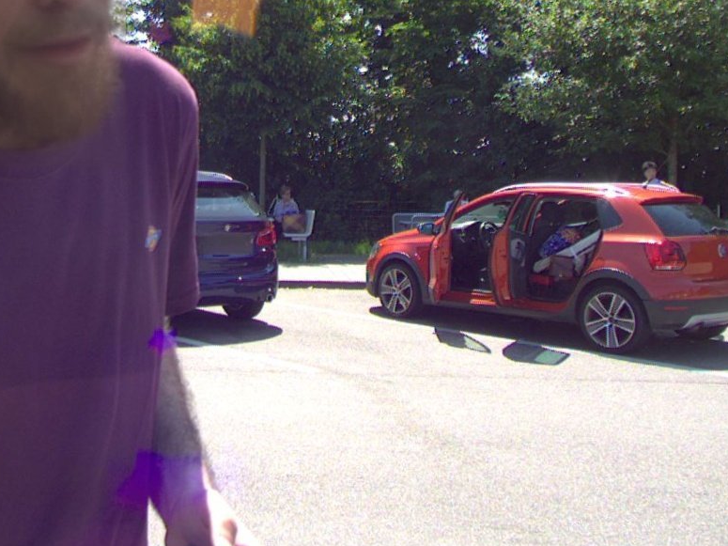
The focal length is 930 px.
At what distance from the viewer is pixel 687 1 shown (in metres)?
19.4

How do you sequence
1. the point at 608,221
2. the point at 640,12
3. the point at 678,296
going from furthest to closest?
the point at 640,12
the point at 608,221
the point at 678,296

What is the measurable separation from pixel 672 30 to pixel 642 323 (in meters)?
9.94

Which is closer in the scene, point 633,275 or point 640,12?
point 633,275

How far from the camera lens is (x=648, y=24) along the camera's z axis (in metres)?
17.4

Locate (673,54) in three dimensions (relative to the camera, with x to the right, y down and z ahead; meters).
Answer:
(5.88, -3.94, 18.32)

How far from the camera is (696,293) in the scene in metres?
8.82

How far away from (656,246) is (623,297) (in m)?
0.51

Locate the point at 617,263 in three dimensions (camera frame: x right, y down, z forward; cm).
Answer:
(233, -13, 894)

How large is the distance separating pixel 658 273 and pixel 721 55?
1244 cm

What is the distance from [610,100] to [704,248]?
1041 cm

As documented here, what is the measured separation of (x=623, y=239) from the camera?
8.97 m

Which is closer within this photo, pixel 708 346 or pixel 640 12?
pixel 708 346

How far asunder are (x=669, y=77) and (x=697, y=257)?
388 inches

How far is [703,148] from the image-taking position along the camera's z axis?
77.2 feet

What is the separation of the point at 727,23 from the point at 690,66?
0.93 metres

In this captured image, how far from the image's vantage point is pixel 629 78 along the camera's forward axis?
19416mm

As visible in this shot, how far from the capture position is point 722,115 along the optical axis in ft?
62.9

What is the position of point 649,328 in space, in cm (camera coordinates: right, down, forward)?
(255, 42, 884)

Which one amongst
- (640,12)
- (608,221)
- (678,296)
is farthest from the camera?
(640,12)

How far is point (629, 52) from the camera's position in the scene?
674 inches

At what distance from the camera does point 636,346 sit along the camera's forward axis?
8877 mm
